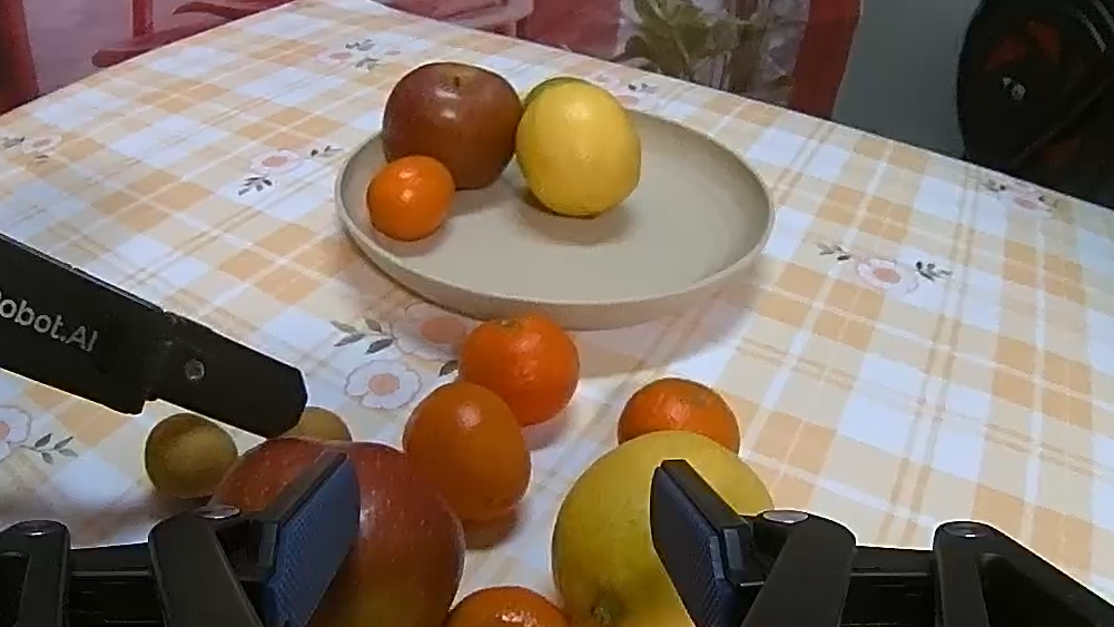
The 3D distance between the lemon @ (577,135) and the small orange @ (465,441) comes to 17.2 cm.
Edge to edge, the apple @ (460,115) spans 6.3 cm.
A grasp on the lemon @ (577,135) requires a jaw opening of about 5.5 cm.
Going straight from the plate @ (694,221) to the apple @ (460,115) covers 12.1 cm.
